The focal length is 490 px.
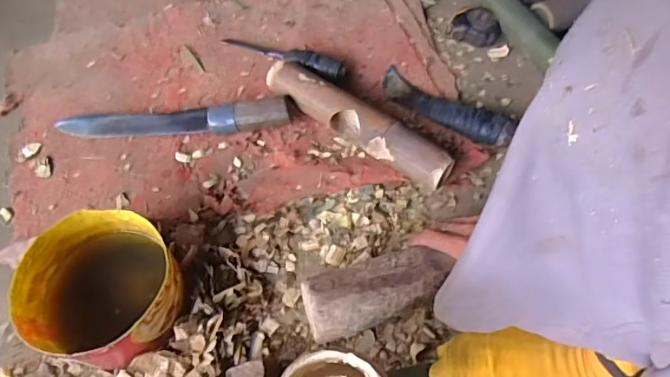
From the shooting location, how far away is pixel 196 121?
26.24 inches

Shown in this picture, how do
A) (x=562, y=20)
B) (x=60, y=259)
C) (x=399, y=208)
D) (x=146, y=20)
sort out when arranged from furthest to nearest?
1. (x=146, y=20)
2. (x=562, y=20)
3. (x=399, y=208)
4. (x=60, y=259)

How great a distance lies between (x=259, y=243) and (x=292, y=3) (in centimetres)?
40.5

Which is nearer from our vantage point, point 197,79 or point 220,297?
point 220,297

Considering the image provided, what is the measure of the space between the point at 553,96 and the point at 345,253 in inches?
17.73

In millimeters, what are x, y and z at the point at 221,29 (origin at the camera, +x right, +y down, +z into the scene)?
(-176, -246, 766)

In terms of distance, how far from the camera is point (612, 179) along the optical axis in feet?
0.543

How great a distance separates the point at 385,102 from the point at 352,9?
0.182m

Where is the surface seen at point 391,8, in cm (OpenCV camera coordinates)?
(8.9, -28.1, 77.2)

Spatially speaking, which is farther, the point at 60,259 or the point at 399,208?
the point at 399,208

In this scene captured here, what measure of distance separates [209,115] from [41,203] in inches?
9.45

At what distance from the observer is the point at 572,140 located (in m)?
0.168

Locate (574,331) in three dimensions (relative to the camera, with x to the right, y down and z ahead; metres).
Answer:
(0.166, 0.099, 0.343)

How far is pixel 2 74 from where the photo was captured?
0.746 meters

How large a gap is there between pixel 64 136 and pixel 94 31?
198mm

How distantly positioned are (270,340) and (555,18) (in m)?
0.583

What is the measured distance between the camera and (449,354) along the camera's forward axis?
464 millimetres

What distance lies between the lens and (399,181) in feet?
2.108

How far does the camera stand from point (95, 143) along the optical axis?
0.668 metres

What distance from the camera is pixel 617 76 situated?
0.148m

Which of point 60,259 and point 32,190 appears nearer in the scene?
point 60,259

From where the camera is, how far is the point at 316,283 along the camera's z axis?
1.728ft

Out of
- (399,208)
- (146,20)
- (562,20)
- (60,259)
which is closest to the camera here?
(60,259)
